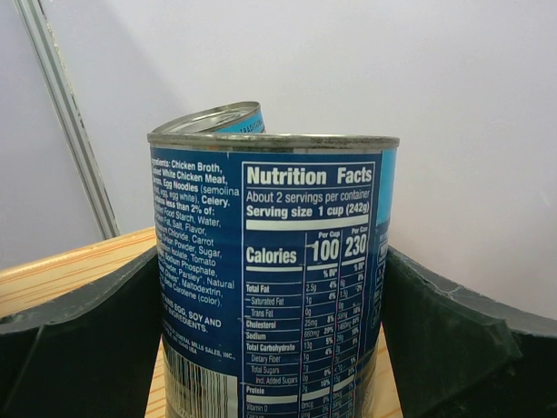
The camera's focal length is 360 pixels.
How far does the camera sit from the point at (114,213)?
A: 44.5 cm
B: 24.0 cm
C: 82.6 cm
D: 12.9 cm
C
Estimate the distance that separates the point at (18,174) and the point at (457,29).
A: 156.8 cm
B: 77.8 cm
B
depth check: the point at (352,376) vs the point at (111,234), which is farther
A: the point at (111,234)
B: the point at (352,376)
A
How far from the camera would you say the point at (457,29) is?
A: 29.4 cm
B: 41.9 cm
A
